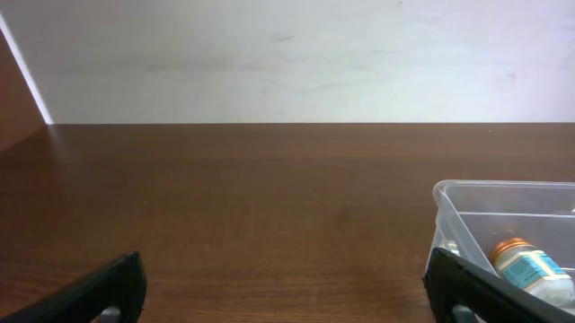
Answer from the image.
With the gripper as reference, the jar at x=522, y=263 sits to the right.
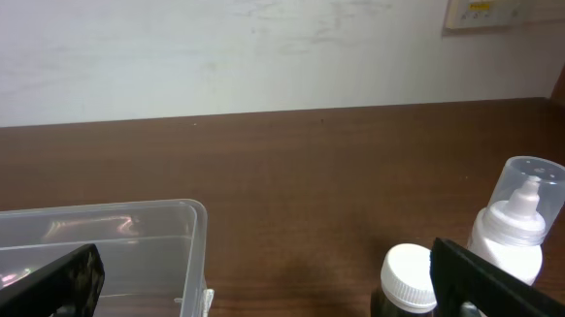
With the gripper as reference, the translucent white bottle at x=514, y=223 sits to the right.
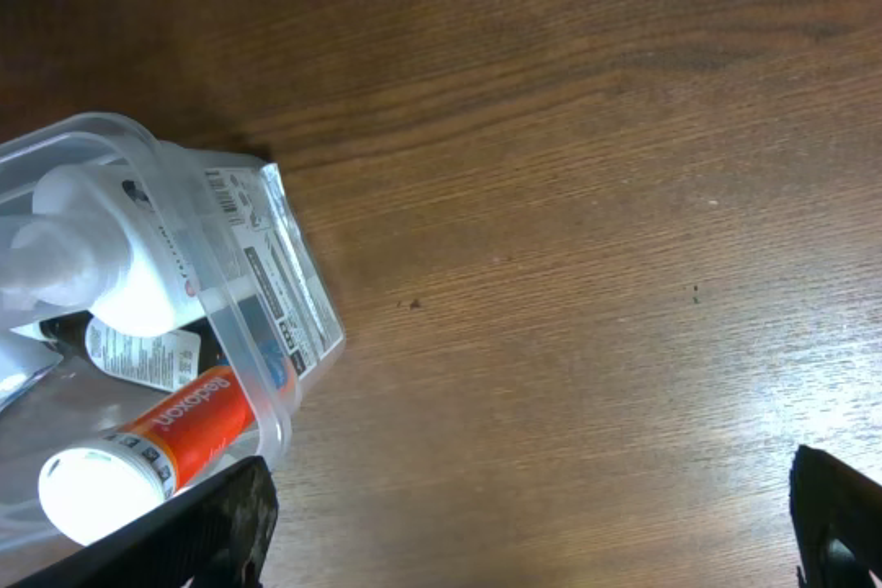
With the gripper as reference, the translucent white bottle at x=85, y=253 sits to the left.
